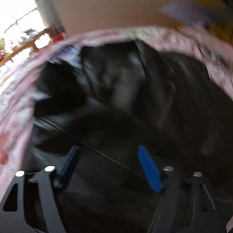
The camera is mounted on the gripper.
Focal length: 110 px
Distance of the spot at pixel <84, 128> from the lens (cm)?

17.6cm

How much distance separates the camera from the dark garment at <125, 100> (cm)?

20.2cm

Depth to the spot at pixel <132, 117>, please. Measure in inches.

7.3in

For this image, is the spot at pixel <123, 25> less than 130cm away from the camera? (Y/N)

Y

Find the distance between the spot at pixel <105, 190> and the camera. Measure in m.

0.131m

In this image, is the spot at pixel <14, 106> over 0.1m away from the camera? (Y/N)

Y

